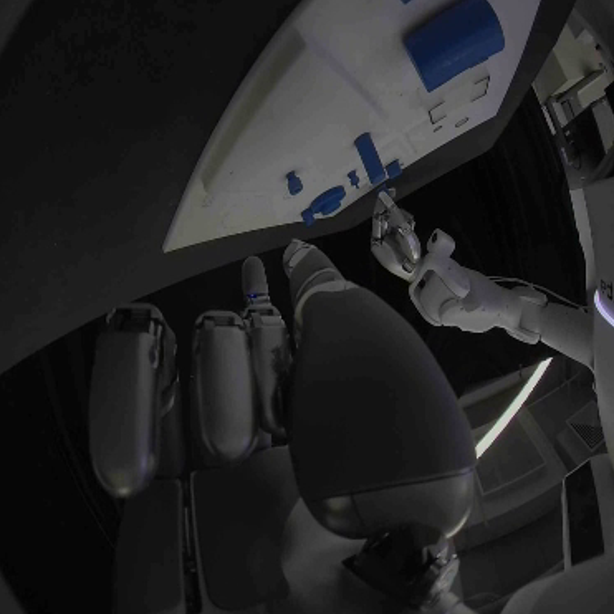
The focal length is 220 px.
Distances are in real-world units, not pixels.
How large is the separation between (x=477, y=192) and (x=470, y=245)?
31.9cm

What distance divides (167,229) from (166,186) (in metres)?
0.064

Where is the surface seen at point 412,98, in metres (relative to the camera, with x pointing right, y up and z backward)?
(0.103, 0.163, -0.167)

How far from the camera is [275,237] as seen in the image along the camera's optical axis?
1.447 feet

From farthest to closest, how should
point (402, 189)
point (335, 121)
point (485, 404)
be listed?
1. point (485, 404)
2. point (402, 189)
3. point (335, 121)

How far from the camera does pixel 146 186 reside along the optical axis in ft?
0.417

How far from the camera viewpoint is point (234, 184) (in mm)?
156

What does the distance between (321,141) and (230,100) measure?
0.079 m

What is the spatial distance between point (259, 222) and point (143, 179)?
19.5 centimetres

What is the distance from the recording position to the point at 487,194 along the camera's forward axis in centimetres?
108.8

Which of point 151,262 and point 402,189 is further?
point 402,189

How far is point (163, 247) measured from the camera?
217 mm

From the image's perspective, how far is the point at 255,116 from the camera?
0.345ft

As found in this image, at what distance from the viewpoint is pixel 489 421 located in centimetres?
153.9

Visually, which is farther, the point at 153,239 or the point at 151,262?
the point at 151,262

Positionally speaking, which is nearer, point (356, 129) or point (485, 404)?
point (356, 129)

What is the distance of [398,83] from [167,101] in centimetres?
17.0

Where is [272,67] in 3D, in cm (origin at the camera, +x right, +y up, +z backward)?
(-1.8, 10.0, -8.9)

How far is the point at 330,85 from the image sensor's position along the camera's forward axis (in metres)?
0.106

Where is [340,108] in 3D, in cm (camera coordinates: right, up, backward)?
(2.3, 11.1, -13.1)

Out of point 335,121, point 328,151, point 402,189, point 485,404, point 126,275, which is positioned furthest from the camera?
point 485,404

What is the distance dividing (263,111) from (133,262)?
0.659 feet

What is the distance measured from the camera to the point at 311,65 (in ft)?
0.286
